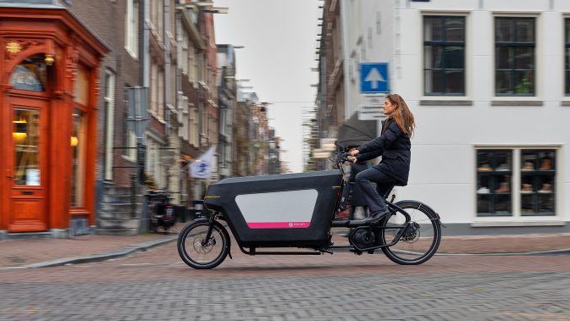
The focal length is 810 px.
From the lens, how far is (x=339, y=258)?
419 inches

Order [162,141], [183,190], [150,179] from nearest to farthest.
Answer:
[150,179]
[162,141]
[183,190]

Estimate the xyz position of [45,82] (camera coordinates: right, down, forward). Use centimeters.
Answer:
(-461, -150, 1552)

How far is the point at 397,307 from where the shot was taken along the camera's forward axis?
5.84 meters

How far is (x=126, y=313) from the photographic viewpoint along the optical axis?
225 inches

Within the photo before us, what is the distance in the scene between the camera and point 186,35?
4265cm

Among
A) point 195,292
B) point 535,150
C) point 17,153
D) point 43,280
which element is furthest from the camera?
point 535,150

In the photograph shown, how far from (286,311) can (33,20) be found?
10.9 meters

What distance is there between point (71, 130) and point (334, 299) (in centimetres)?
1103

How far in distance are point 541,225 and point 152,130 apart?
607 inches

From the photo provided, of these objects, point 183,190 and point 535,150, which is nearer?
point 535,150

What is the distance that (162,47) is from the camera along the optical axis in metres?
30.4

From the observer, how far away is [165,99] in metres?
31.5

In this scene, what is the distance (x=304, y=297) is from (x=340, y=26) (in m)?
29.8

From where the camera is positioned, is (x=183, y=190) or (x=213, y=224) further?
(x=183, y=190)

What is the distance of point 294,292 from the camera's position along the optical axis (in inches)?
266

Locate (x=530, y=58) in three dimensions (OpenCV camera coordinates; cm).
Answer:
(542, -226, 1776)

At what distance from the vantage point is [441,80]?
57.7 ft

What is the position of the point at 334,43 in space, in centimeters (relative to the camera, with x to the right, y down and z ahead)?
(243, -568, 3913)

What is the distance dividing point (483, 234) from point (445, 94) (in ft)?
10.3

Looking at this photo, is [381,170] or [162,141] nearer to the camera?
[381,170]

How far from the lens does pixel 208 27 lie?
5661cm

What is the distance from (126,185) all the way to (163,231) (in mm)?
3134
